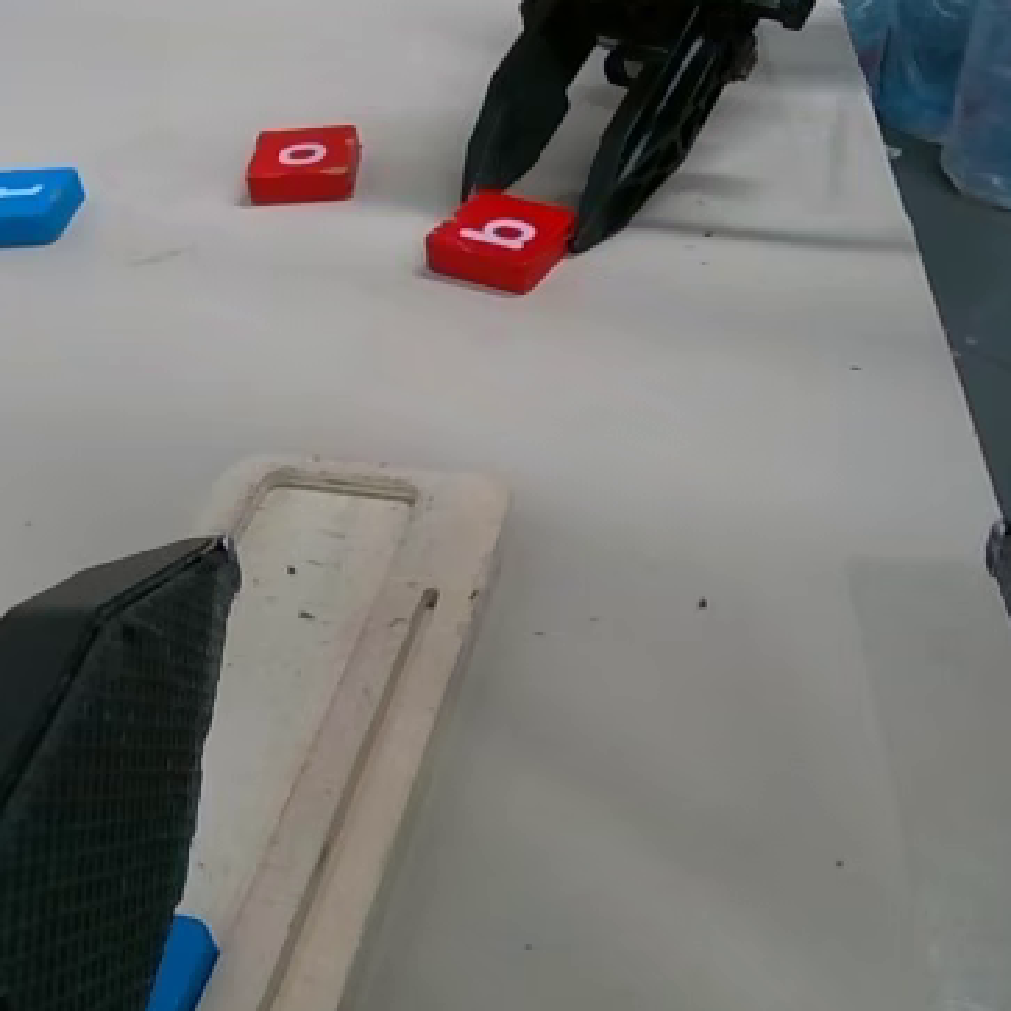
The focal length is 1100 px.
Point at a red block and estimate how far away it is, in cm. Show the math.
Pixel: (502, 240)
Endpoints: (445, 225), (560, 257)
Span in pixels = sqrt((560 - 445)^2 + (257 - 225)^2) = 119 px
Real span ≈ 3.2 cm
Depth = focal length * real span / span in pixels = 1100 * 3.2 / 119 = 29.6 cm
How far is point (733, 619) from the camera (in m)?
0.199
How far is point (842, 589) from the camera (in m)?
0.203
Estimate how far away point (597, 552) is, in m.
0.214
